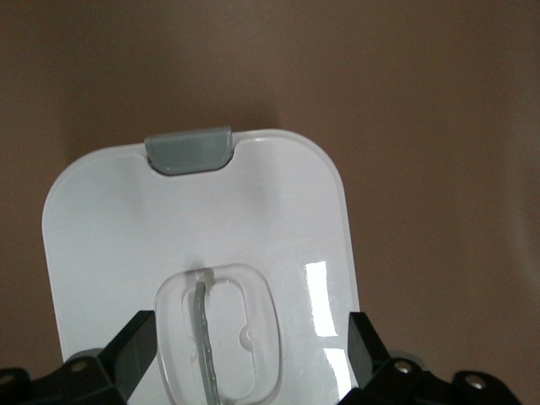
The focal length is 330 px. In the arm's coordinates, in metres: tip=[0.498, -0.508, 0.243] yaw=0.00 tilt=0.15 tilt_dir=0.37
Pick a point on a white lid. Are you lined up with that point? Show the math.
White lid: at (254, 212)
Going straight down, the gripper lands at: (242, 280)
Gap right in the image ≈ 0.011 m
Gap up in the image ≈ 0.055 m
Image right, in the arm's axes = (cos(yaw), sin(yaw)) = (cos(0.00), sin(0.00)) = (1.000, 0.000)
Image up, in the arm's axes = (-sin(yaw), cos(yaw)) = (0.000, 1.000)
Move = gap right × image right + gap up × image up = 0.011 × (1.000, 0.000) + 0.055 × (0.000, 1.000) = (0.011, 0.055) m
New position = tip + move = (0.498, -0.508) + (0.011, 0.055) = (0.509, -0.453) m
Length of the move = √(0.011² + 0.055²) = 0.056 m
Lined up (within 0.02 m)? 0.056 ≥ 0.02, so no
